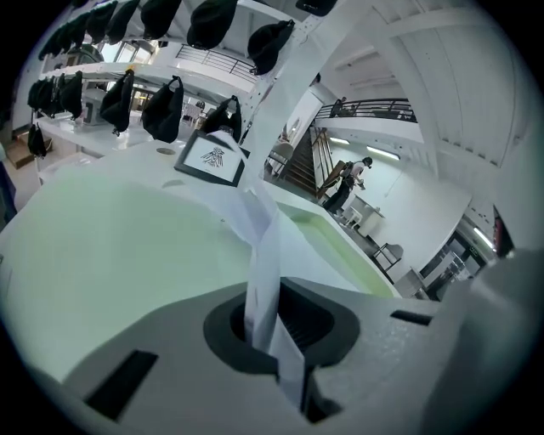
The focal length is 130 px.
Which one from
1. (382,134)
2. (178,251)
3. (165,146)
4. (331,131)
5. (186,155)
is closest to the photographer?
(178,251)

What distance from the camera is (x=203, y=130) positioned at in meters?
0.35

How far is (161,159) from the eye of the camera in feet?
0.79

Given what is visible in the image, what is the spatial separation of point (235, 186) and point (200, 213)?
129mm

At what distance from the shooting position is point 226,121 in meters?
0.37

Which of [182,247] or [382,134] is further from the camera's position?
[382,134]

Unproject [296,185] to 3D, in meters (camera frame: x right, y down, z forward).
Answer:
(0.567, -0.797, 3.279)

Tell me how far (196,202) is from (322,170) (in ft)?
13.48

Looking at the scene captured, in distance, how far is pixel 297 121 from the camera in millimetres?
2643

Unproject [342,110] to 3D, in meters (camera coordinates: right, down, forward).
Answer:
(2.570, -3.964, 3.676)

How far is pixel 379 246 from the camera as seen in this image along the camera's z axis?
2703 mm

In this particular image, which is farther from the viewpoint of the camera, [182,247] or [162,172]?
[162,172]

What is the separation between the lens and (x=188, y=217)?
166 mm

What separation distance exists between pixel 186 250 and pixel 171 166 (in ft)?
0.76

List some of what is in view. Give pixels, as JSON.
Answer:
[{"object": "paper", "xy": [263, 254]}]

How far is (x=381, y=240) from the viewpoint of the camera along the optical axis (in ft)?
8.87

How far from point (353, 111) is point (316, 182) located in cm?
284.7

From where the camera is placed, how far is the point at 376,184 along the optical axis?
10.191ft
